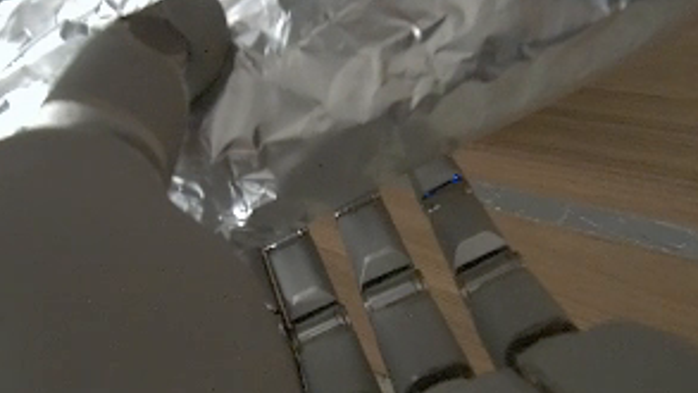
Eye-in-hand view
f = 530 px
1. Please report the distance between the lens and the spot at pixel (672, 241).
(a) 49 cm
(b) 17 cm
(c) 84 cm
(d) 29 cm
d
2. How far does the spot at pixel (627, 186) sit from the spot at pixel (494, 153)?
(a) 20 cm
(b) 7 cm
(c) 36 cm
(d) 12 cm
b
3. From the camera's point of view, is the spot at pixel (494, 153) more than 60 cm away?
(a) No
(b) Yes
a
